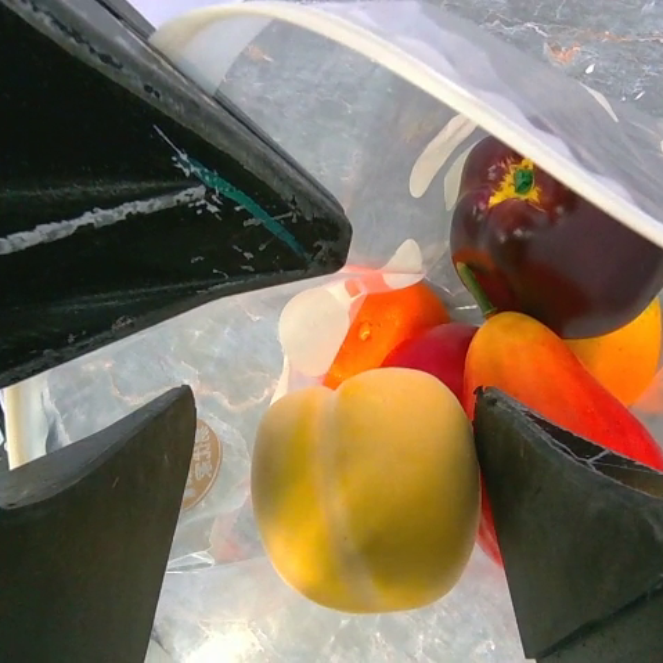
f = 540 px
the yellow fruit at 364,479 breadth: 0.056 m.
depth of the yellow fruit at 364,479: 0.122 m.
